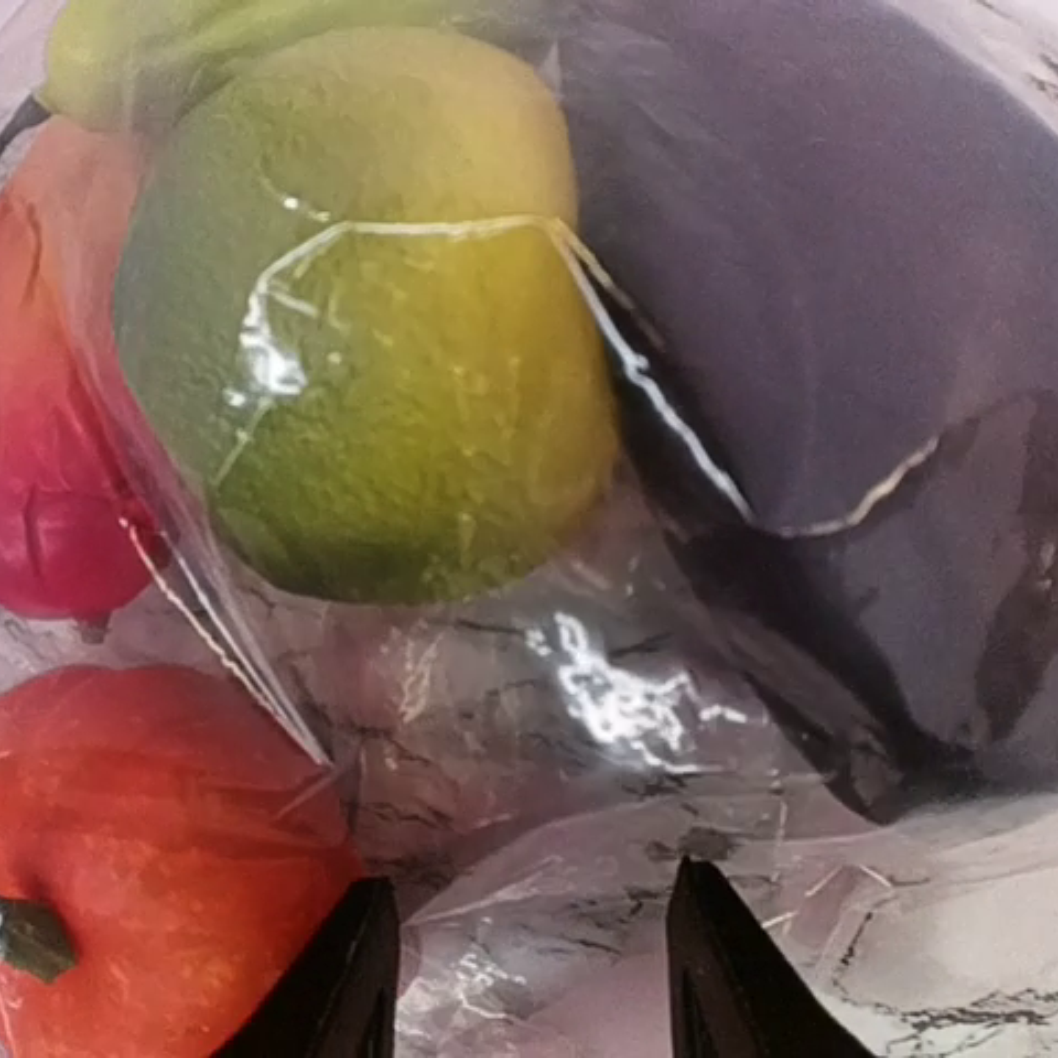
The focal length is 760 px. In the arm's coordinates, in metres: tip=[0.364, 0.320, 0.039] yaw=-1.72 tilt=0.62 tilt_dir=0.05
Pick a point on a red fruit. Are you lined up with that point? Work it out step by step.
Red fruit: pixel (45, 486)
Spot straight below the gripper: (553, 848)
Gap right in the picture ~ -0.077 m
Gap up in the picture ~ 0.059 m
Picture right, in the arm's axes = (cos(yaw), sin(yaw)) = (cos(-1.72), sin(-1.72)) = (-0.149, -0.989)
Picture up, in the arm's axes = (-sin(yaw), cos(yaw)) = (0.989, -0.149)
Move = gap right * picture right + gap up * picture up = -0.077 * (-0.149, -0.989) + 0.059 * (0.989, -0.149) = (0.070, 0.067) m
New position = tip + move = (0.364, 0.320) + (0.070, 0.067) = (0.434, 0.387) m
Length of the move = sqrt(0.070**2 + 0.067**2) = 0.097 m
Lined up (within 0.02 m)? 0.097 >= 0.02, so no
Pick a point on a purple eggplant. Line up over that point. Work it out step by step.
Purple eggplant: pixel (933, 424)
Spot straight below the gripper: (553, 848)
Gap right in the picture ~ 0.067 m
Gap up in the picture ~ 0.071 m
Picture right, in the arm's axes = (cos(yaw), sin(yaw)) = (cos(-1.72), sin(-1.72)) = (-0.149, -0.989)
Picture up, in the arm's axes = (-sin(yaw), cos(yaw)) = (0.989, -0.149)
Move = gap right * picture right + gap up * picture up = 0.067 * (-0.149, -0.989) + 0.071 * (0.989, -0.149) = (0.060, -0.077) m
New position = tip + move = (0.364, 0.320) + (0.060, -0.077) = (0.424, 0.243) m
Length of the move = sqrt(0.060**2 + (-0.077)**2) = 0.098 m
Lined up before moving (within 0.02 m)? 0.098 >= 0.02, so no
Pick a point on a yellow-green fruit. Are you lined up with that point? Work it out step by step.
Yellow-green fruit: pixel (384, 406)
Spot straight below the gripper: (553, 848)
Gap right in the picture ~ -0.011 m
Gap up in the picture ~ 0.060 m
Picture right, in the arm's axes = (cos(yaw), sin(yaw)) = (cos(-1.72), sin(-1.72)) = (-0.149, -0.989)
Picture up, in the arm's axes = (-sin(yaw), cos(yaw)) = (0.989, -0.149)
Move = gap right * picture right + gap up * picture up = -0.011 * (-0.149, -0.989) + 0.060 * (0.989, -0.149) = (0.061, 0.002) m
New position = tip + move = (0.364, 0.320) + (0.061, 0.002) = (0.425, 0.322) m
Length of the move = sqrt(0.061**2 + 0.002**2) = 0.061 m
Lined up (within 0.02 m)? 0.061 >= 0.02, so no
